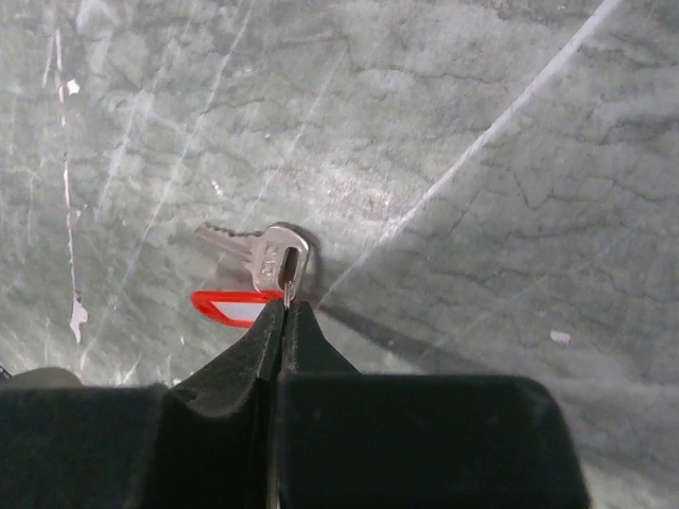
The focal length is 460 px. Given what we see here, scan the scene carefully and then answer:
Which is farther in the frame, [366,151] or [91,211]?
[91,211]

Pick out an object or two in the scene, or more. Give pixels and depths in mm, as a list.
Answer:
- desk (507, 159): 112 mm

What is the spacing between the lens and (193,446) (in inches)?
1.60

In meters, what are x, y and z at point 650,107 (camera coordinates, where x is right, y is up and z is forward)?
(0.062, 0.029, 0.095)

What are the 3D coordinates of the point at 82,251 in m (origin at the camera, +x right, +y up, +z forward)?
(-0.131, 0.001, 0.225)

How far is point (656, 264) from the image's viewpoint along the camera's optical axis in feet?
0.342

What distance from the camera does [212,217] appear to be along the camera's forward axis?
0.169 metres

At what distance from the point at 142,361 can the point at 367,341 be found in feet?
0.454

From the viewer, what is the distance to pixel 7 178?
0.241 meters

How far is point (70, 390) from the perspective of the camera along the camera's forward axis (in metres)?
0.032

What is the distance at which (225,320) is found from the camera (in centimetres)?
17.9

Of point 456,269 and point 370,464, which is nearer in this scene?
point 370,464

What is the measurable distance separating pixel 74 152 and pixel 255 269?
4.34 inches

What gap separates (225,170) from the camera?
158 millimetres

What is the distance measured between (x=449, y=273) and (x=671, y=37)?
68mm

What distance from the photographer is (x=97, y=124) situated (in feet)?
0.608

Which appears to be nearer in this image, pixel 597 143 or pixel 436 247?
pixel 597 143

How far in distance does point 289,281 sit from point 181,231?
0.055 metres
